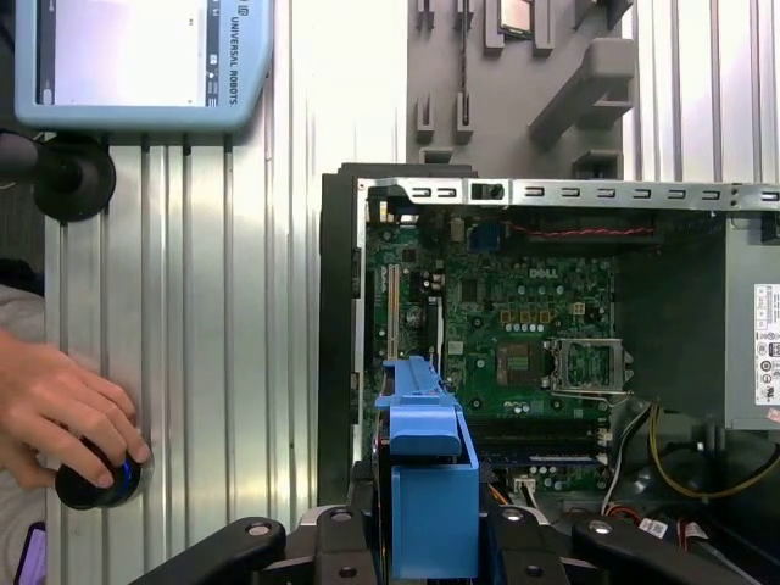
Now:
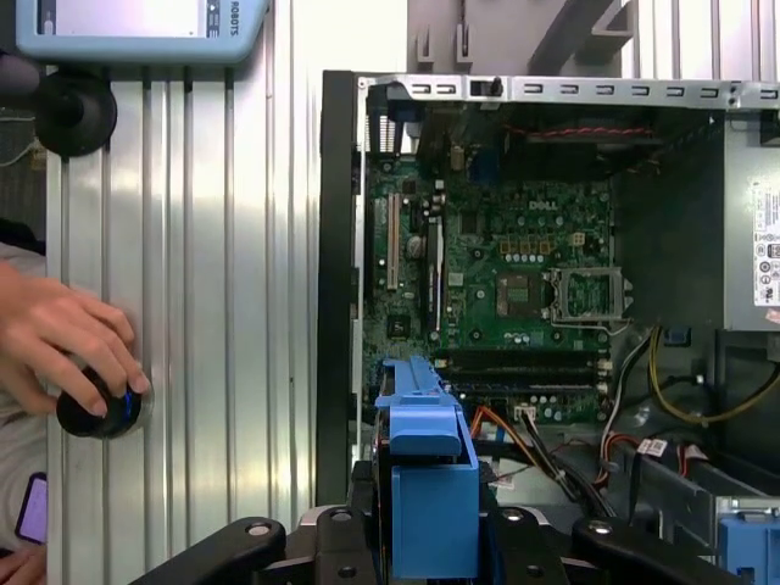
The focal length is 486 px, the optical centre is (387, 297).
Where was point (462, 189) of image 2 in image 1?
[462, 257]
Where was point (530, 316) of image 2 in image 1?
[530, 385]
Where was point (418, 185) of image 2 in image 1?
[418, 253]
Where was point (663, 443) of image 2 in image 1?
[664, 526]
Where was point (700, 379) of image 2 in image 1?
[700, 446]
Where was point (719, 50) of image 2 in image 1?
[719, 114]
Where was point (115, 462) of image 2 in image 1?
[114, 531]
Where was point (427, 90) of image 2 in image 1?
[427, 194]
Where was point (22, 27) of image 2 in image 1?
[21, 96]
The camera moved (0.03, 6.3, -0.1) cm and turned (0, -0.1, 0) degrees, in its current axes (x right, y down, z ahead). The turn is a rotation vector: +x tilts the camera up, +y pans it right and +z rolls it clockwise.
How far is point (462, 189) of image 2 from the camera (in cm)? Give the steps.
Match in image 1: (462, 257)
Lens distortion: small
Corrected for the turn = (462, 257) rotated by (0, 0.1, 0) degrees = (463, 257)
Parallax in y = 257 - 189 = 68 px
Pixels from centre = 257 - 297 = -40 px
Depth = (focal length · move down - pixels from centre · move ahead) / parallax = (486 · 6.3 - (-40) · (-0.1)) / 68 = (3061.8 - 4) / 68 = 3057.8 / 68 = 45.0 cm
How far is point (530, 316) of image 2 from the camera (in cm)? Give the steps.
Match in image 1: (530, 385)
Lens distortion: small
Corrected for the turn = (530, 385) rotated by (0, 0.1, 0) degrees = (531, 385)
Parallax in y = 385 - 316 = 69 px
Pixels from centre = 385 - 297 = 88 px
Depth = (focal length · move down - pixels from centre · move ahead) / parallax = (486 · 6.3 - 88 · (-0.1)) / 69 = (3061.8 - (-8.8)) / 69 = 3070.6 / 69 = 44.5 cm
